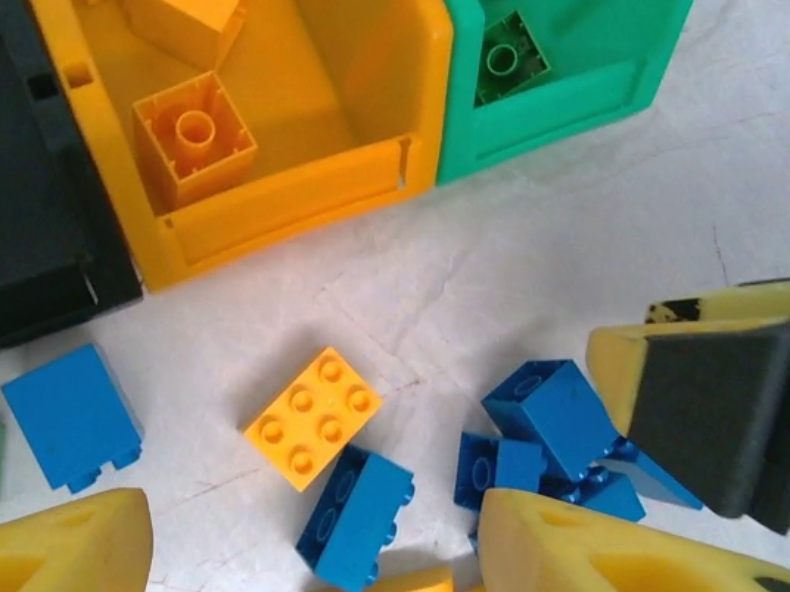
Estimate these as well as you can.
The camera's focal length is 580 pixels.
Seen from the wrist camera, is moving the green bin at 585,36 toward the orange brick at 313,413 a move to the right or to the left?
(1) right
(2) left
(2)
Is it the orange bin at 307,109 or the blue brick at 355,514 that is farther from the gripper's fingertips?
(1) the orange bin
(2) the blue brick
(1)
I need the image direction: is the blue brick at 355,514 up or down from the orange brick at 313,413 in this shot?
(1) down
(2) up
(1)
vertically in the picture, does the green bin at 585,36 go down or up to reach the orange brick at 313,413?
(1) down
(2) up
(1)
